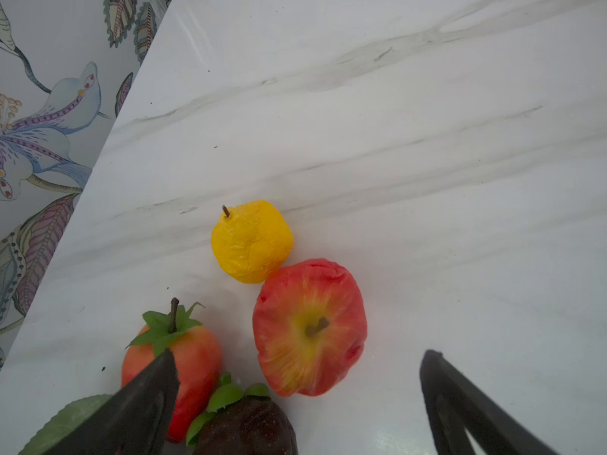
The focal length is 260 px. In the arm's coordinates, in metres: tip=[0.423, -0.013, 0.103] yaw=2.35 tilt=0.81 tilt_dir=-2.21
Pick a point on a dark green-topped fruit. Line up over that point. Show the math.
Dark green-topped fruit: at (246, 427)
Where the gripper would land: (309, 354)
Offset right in the picture ≈ -0.037 m
Offset up in the picture ≈ -0.038 m
Picture right, in the arm's axes = (cos(yaw), sin(yaw)) = (cos(2.35), sin(2.35)) = (-0.703, 0.711)
Picture up, in the arm's axes = (-sin(yaw), cos(yaw)) = (-0.711, -0.703)
Move = offset right * picture right + offset up * picture up = -0.037 * (-0.703, 0.711) + (-0.038) * (-0.711, -0.703) = (0.053, 0.000) m
New position = tip + move = (0.423, -0.013) + (0.053, 0.000) = (0.476, -0.013) m
Length of the move = sqrt(0.053^2 + 0.000^2) = 0.053 m
Lined up already (within 0.02 m)? 0.053 >= 0.02, so no
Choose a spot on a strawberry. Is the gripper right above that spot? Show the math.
Strawberry: at (195, 354)
Where the gripper would land: (309, 354)
Offset right in the picture ≈ -0.074 m
Offset up in the picture ≈ -0.005 m
Picture right, in the arm's axes = (cos(yaw), sin(yaw)) = (cos(2.35), sin(2.35)) = (-0.703, 0.711)
Picture up, in the arm's axes = (-sin(yaw), cos(yaw)) = (-0.711, -0.703)
Move = offset right * picture right + offset up * picture up = -0.074 * (-0.703, 0.711) + (-0.005) * (-0.711, -0.703) = (0.056, -0.049) m
New position = tip + move = (0.423, -0.013) + (0.056, -0.049) = (0.479, -0.062) m
Length of the move = sqrt(0.056^2 + (-0.049)^2) = 0.074 m
Lined up (within 0.02 m)? 0.074 >= 0.02, so no
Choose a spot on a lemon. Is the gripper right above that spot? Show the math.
Lemon: at (252, 242)
Where the gripper would land: (309, 354)
Offset right in the picture ≈ -0.037 m
Offset up in the picture ≈ 0.056 m
Picture right, in the arm's axes = (cos(yaw), sin(yaw)) = (cos(2.35), sin(2.35)) = (-0.703, 0.711)
Picture up, in the arm's axes = (-sin(yaw), cos(yaw)) = (-0.711, -0.703)
Move = offset right * picture right + offset up * picture up = -0.037 * (-0.703, 0.711) + 0.056 * (-0.711, -0.703) = (-0.014, -0.066) m
New position = tip + move = (0.423, -0.013) + (-0.014, -0.066) = (0.409, -0.079) m
Length of the move = sqrt((-0.014)^2 + (-0.066)^2) = 0.067 m
Lined up (within 0.02 m)? 0.067 >= 0.02, so no
